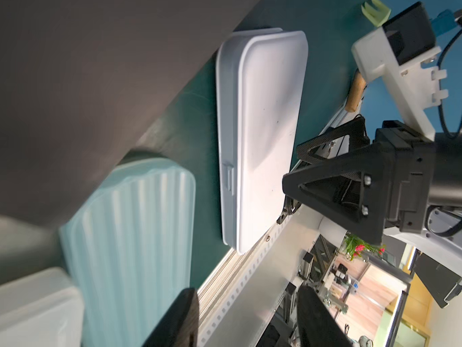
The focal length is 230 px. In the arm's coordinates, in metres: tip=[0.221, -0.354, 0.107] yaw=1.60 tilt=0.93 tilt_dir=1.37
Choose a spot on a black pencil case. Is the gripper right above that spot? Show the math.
Black pencil case: pixel (71, 65)
Where the gripper would land: (149, 194)
Error right in the picture ≈ -0.012 m
Error up in the picture ≈ 0.074 m
Picture right, in the arm's axes = (cos(yaw), sin(yaw)) = (cos(1.60), sin(1.60)) = (-0.029, 1.000)
Picture up, in the arm's axes = (-sin(yaw), cos(yaw)) = (-1.000, -0.029)
Move = error right × picture right + error up × picture up = -0.012 × (-0.029, 1.000) + 0.074 × (-1.000, -0.029) = (-0.074, -0.014) m
New position = tip + move = (0.221, -0.354) + (-0.074, -0.014) = (0.147, -0.368) m
Length of the move = √((-0.074)² + (-0.014)²) = 0.075 m
Lined up (within 0.02 m)? 0.075 ≥ 0.02, so no
